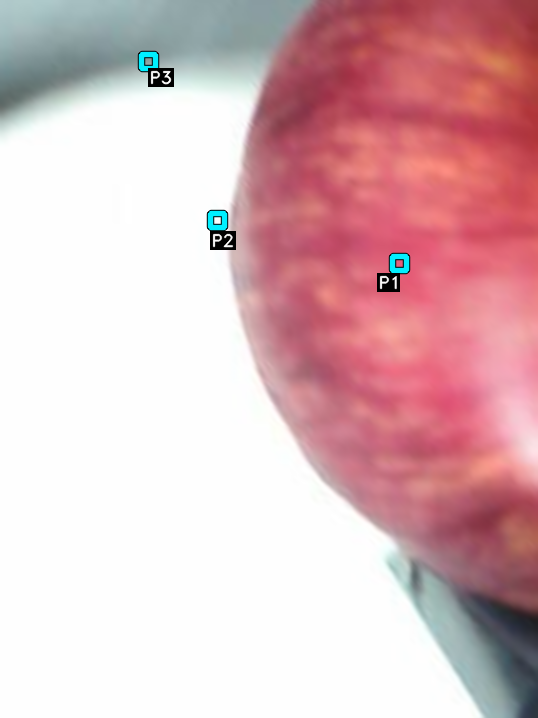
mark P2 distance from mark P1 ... 13.6 centimeters
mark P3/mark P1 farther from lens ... mark P3
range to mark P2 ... 21.4 centimeters
